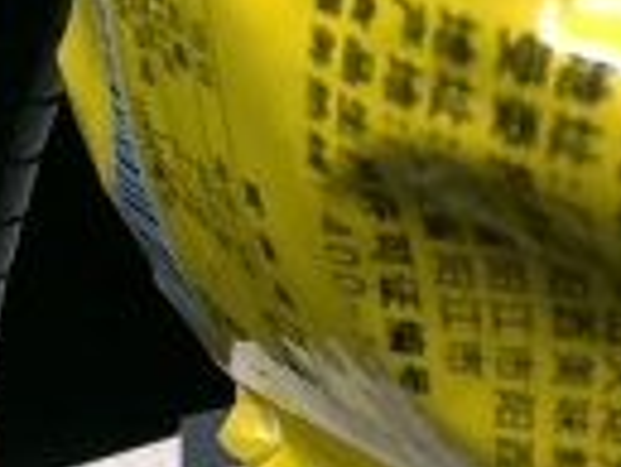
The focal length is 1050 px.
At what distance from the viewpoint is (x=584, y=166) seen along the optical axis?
50mm

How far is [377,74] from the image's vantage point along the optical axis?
5.7 cm

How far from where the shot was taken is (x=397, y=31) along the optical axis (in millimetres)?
56

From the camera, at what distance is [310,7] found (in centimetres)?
5.9

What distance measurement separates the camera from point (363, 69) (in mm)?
58

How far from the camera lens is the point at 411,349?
0.06 m

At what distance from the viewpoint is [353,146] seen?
0.194ft

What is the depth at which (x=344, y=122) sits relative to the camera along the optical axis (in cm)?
5.9

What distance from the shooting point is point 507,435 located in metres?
0.06
